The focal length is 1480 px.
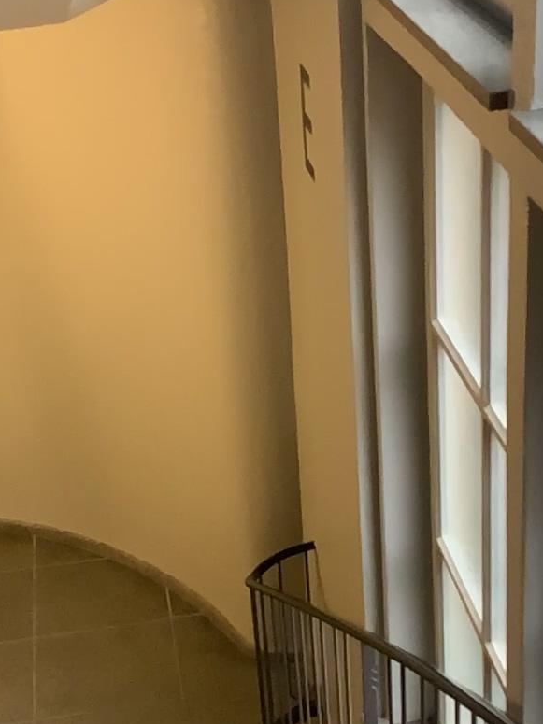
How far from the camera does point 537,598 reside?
3573 mm

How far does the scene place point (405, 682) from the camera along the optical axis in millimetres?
4282

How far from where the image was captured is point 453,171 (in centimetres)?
414

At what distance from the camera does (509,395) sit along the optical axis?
376 centimetres

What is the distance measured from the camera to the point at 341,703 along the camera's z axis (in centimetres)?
475
